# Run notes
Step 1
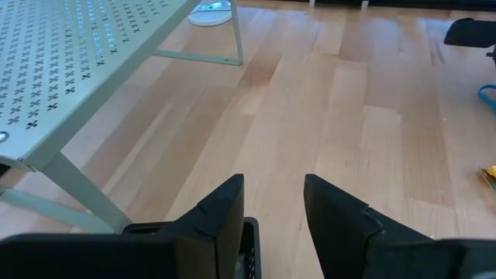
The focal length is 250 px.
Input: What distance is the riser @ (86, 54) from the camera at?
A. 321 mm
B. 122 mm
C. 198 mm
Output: C.
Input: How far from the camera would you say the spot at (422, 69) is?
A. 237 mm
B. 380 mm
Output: B.
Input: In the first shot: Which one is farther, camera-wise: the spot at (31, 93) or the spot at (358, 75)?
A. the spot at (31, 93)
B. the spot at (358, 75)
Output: B.
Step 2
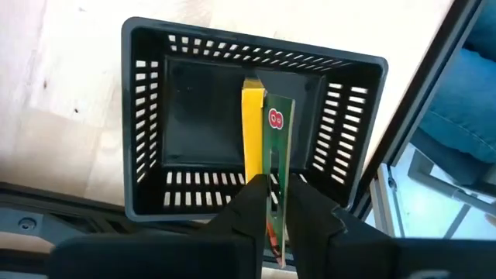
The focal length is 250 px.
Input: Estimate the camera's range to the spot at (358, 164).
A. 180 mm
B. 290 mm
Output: A.
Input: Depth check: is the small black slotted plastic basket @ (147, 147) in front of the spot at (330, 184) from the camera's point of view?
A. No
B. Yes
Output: B.
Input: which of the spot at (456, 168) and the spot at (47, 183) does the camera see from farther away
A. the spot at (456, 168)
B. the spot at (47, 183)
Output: A.
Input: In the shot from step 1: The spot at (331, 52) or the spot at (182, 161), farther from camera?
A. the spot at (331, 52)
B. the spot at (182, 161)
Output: A.
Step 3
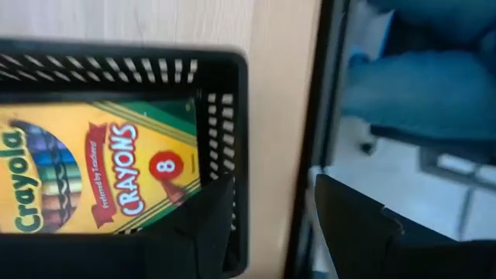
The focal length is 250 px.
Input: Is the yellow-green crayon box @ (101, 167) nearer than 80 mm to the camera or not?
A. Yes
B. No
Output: B.
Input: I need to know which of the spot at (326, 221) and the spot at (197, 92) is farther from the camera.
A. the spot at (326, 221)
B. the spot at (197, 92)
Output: B.
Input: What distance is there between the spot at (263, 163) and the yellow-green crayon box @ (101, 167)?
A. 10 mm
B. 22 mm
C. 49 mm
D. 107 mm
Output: D.
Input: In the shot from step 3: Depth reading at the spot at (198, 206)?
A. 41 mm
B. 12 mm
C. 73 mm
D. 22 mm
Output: C.
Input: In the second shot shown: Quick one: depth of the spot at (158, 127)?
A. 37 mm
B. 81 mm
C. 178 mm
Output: C.
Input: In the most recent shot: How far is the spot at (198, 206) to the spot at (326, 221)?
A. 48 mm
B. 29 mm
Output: A.
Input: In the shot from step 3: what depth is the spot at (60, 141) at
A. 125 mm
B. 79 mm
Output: A.
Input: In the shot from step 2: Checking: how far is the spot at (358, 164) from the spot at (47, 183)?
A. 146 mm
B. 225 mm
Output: B.
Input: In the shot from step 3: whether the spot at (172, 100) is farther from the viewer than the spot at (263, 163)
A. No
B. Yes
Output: A.
